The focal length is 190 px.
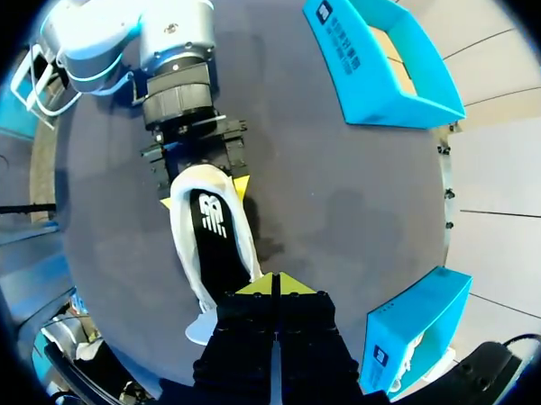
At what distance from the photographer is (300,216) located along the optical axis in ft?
0.99

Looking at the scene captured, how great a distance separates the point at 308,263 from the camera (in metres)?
0.30

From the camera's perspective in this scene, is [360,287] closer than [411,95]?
No

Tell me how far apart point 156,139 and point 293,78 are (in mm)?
254

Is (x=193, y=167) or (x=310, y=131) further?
(x=310, y=131)

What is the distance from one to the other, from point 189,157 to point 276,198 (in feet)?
0.49

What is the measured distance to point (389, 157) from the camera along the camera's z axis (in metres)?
0.33

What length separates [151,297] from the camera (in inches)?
10.15

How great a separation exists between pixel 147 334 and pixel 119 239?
0.664ft

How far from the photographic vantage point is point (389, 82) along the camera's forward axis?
0.18m

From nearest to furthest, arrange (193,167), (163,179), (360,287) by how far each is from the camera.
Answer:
1. (193,167)
2. (163,179)
3. (360,287)

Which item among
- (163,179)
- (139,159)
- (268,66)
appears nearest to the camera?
(163,179)

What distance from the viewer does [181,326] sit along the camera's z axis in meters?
0.27

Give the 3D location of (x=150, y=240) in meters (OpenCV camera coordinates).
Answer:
(-0.195, 0.061, 0.258)

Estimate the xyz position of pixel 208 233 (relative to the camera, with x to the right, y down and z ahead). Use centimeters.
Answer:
(-8.0, 4.0, 23.5)

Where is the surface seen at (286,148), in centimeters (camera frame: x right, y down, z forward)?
(2.5, -8.5, 29.3)

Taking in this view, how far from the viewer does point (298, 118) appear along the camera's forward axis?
29.5 centimetres

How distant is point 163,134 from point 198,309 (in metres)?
0.28

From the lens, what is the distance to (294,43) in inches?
11.44

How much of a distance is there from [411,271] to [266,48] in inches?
23.80

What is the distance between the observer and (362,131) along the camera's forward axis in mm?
319

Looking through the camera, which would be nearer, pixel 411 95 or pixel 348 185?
pixel 411 95

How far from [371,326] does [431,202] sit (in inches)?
13.67
